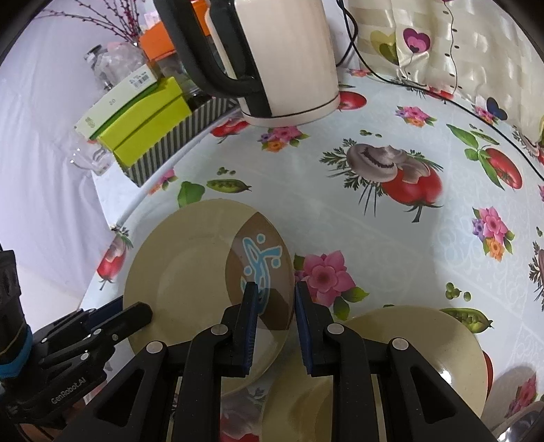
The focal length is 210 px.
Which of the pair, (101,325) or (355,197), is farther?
(355,197)

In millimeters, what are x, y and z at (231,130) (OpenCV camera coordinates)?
(-56, -127, 276)

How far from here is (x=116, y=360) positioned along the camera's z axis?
0.143m

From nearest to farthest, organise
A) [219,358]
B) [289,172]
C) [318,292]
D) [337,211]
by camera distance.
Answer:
[219,358] → [318,292] → [337,211] → [289,172]

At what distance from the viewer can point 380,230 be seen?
0.478 feet

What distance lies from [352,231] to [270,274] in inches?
2.80

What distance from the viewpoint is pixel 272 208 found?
183mm

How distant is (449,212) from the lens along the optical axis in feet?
0.439

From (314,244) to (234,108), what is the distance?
11.60 inches

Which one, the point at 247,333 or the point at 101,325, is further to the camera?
the point at 101,325

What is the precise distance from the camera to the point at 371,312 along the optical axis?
0.103m

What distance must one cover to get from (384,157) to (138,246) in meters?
0.280

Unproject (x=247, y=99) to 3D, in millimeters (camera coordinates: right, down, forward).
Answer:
(-29, -147, 226)

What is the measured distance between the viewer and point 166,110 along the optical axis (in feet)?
0.905

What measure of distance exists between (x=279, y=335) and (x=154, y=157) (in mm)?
293

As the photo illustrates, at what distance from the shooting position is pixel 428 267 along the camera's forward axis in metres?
0.119

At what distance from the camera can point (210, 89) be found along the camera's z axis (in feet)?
0.557

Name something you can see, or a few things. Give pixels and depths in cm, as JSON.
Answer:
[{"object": "white electric kettle", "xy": [284, 56], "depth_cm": 17.3}]
